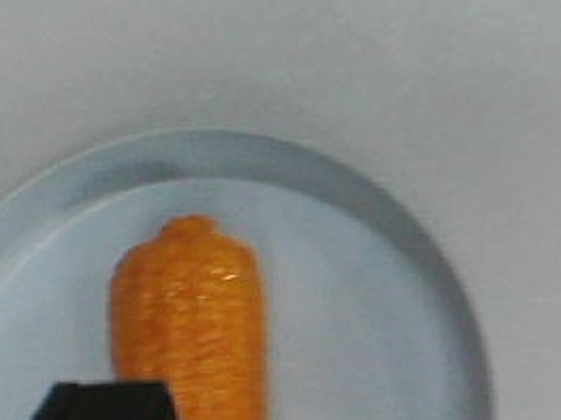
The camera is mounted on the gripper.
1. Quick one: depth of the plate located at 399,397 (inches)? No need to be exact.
roughly 13 inches
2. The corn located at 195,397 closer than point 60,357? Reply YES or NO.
YES
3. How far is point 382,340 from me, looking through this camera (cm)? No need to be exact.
roughly 33 centimetres
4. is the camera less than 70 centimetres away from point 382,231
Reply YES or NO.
YES
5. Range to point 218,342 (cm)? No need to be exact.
roughly 29 centimetres
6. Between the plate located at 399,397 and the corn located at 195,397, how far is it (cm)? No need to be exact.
roughly 7 centimetres
